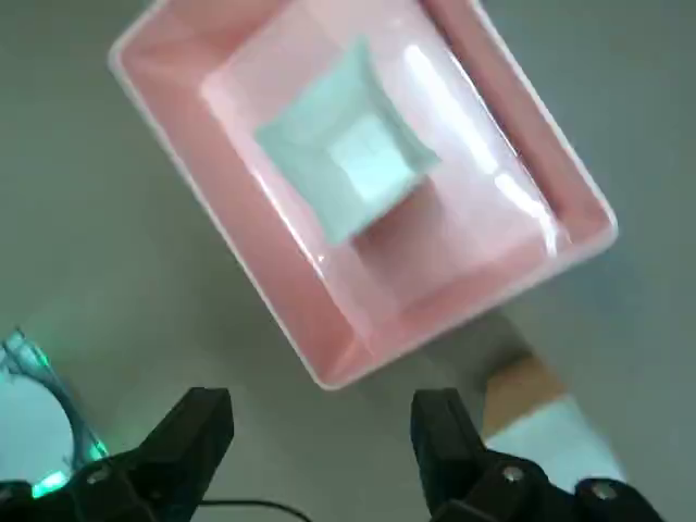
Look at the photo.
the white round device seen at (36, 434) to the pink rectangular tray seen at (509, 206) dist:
25.4 inches.
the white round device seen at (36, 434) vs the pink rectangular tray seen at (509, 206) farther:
The white round device.
